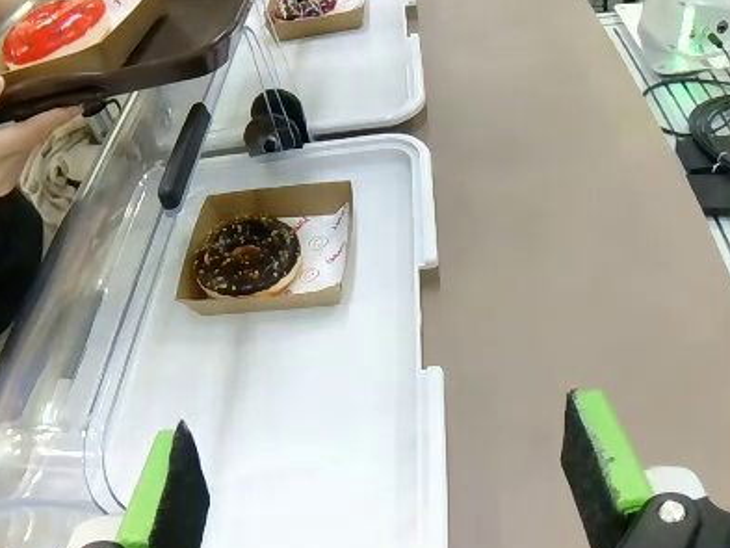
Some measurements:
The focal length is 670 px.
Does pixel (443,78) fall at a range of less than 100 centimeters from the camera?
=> yes
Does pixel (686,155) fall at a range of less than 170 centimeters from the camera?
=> yes
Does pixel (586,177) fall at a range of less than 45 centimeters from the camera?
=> no
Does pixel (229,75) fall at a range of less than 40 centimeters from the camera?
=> no
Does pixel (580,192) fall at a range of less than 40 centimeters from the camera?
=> no
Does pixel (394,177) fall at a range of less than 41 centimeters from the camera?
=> no
